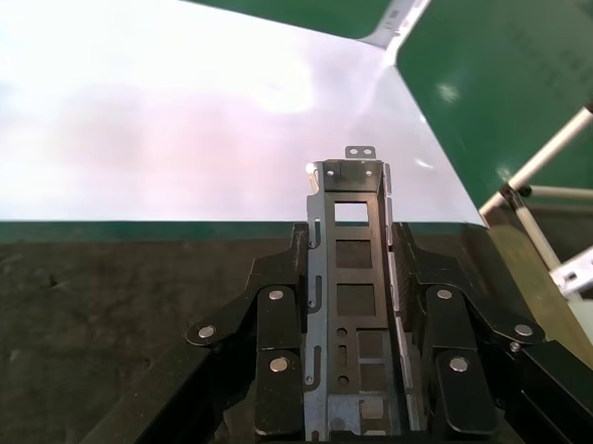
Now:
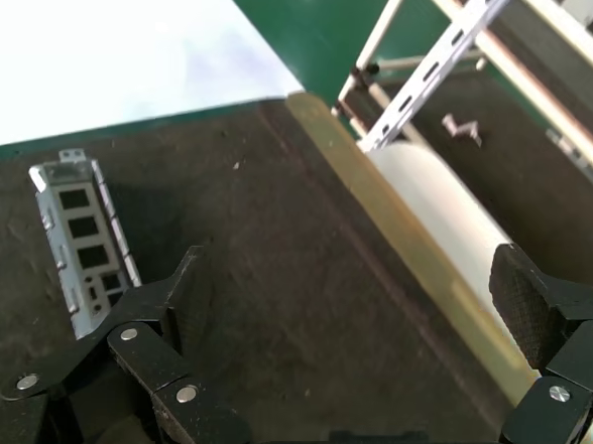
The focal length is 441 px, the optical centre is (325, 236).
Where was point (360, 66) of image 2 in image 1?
[512, 187]
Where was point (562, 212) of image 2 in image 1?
out of view
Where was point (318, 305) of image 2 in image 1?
out of view
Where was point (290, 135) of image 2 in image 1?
[494, 275]
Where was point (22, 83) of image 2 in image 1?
[216, 147]
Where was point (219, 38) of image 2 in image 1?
[399, 139]
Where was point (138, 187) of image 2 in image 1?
hidden
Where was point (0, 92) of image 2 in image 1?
[195, 152]
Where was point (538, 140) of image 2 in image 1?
out of view
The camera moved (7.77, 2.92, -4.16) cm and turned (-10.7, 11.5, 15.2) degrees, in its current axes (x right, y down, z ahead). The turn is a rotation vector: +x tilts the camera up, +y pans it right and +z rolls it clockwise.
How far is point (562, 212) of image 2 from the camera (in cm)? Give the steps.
In image 1: out of view, so can't triangulate
Estimated depth ~ 124.8 cm
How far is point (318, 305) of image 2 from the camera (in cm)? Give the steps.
In image 1: out of view, so can't triangulate
Estimated depth ~ 27.7 cm
